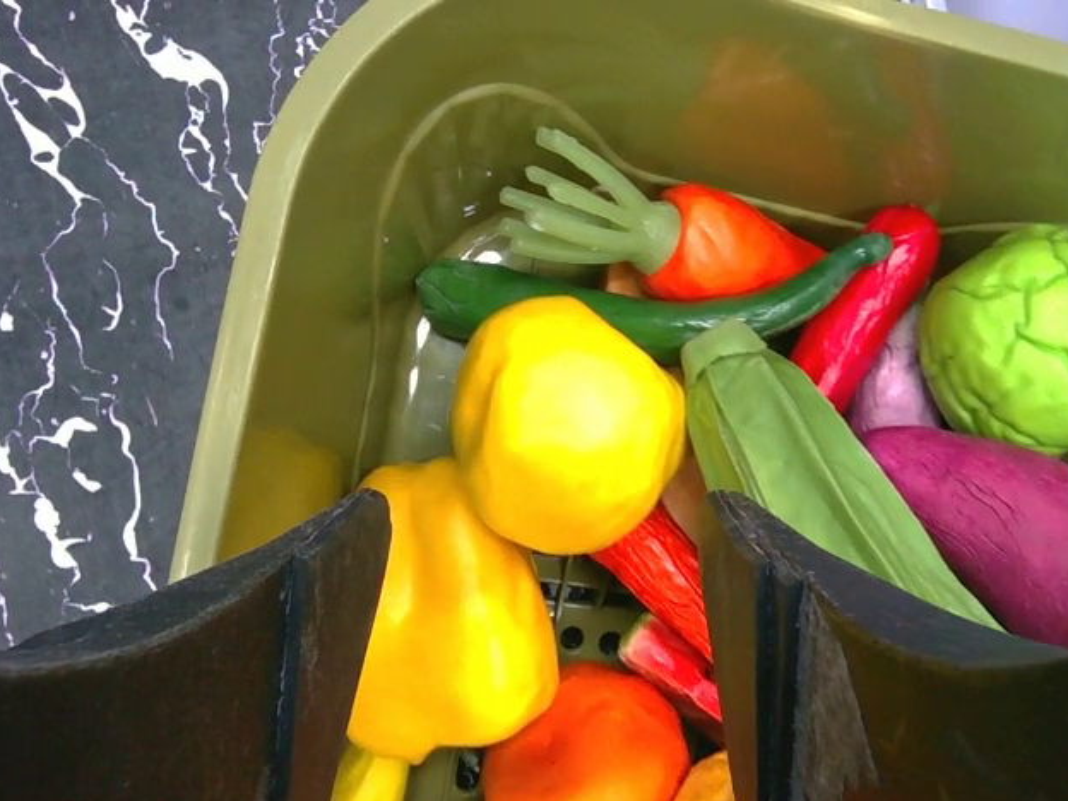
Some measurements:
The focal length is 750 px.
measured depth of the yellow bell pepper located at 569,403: 0.188 m
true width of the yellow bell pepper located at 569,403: 0.067 m
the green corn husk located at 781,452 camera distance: 0.193 m
